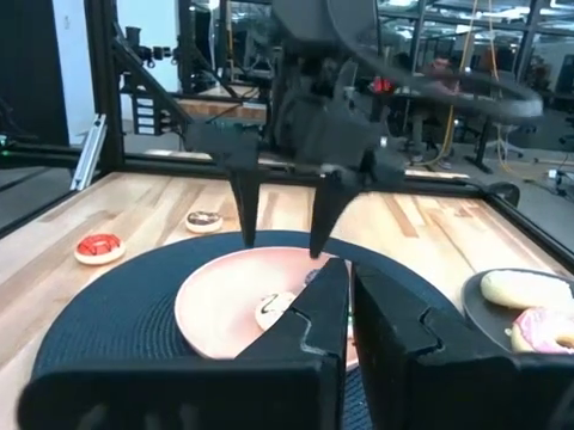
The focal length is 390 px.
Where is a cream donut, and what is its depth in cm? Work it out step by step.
Pixel: (520, 290)
Edges: (481, 289), (569, 289)
Size in pixels = 569 - 481 = 88 px
Physical size ≈ 8.7 cm
Depth = focal length × physical size / size in pixels = 390 × 8.7 / 88 = 38.6 cm
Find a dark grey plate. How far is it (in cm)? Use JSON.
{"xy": [492, 317], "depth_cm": 38.6}
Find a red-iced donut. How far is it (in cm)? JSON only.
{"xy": [98, 251], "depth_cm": 43.1}
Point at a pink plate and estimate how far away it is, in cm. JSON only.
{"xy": [223, 292], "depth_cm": 38.8}
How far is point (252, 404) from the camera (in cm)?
3.4
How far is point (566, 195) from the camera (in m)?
3.763
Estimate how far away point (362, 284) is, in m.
0.088
